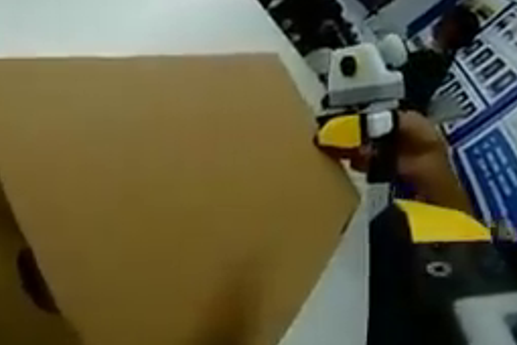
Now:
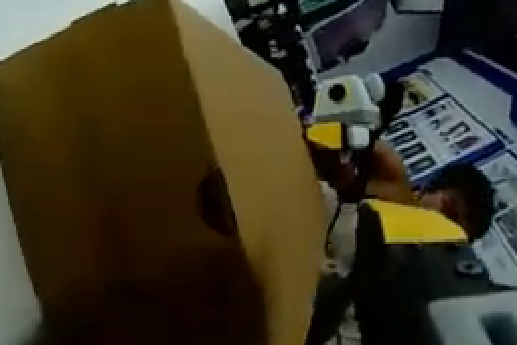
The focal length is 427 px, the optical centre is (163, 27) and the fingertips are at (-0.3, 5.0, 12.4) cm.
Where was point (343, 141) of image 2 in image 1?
[363, 134]
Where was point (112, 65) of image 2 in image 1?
[4, 119]
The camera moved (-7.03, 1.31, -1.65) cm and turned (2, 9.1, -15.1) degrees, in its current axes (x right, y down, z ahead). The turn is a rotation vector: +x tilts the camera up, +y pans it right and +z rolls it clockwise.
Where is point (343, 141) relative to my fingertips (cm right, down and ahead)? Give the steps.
In image 1: (363, 134)
Lens distortion: significant, but it mostly cancels in the depth
Without the rotation = (363, 134) rotated by (-2, -9.1, 15.1) degrees = (253, 182)
Shift in x = 253 - 343 = -90 px
Pixels from centre = 253 - 163 = 90 px
Depth = (focal length × move right - pixels from centre × move ahead) / shift = (427 × (-7.03) - 90 × (-1.65)) / (-90) = (-3001.81 - (-148.5)) / (-90) = -2853.31 / (-90) = 31.7 cm
Right of the camera ≈ 14.7 cm
Down from the camera ≈ 9.2 cm
From the fingertips = (right, down, depth) - fingertips = (14.7, 9.2, 31.7) - (-0.3, 5.0, 12.4) = (15.0, 4.2, 19.3) cm
Would closing now pinch that exact spot? no
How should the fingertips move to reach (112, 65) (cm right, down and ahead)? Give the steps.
In image 1: (4, 119)
Lens distortion: significant, but it mostly cancels in the depth
Without the rotation = (4, 119) rotated by (-2, -9.1, 15.1) degrees = (-102, 85)
Shift in x = -102 - 112 = -214 px
Pixels from centre = -102 - 163 = -265 px
Depth = (focal length × move right - pixels from centre × move ahead) / shift = (427 × (-7.03) - (-265) × (-1.65)) / (-214) = (-3001.81 - 437.25) / (-214) = -3439.06 / (-214) = 16.1 cm
Right of the camera = (x - centre x) × depth / focal length = (112 - 163) × 16.1 / 427 = -1.9 cm
Down from the camera = (y - centre y) × depth / focal length = (65 - 27) × 16.1 / 427 = 1.4 cm
From the fingertips = (right, down, depth) - fingertips = (-1.9, 1.4, 16.1) - (-0.3, 5.0, 12.4) = (-1.6, -3.6, 3.7) cm
Would closing now pinch that exact spot? no
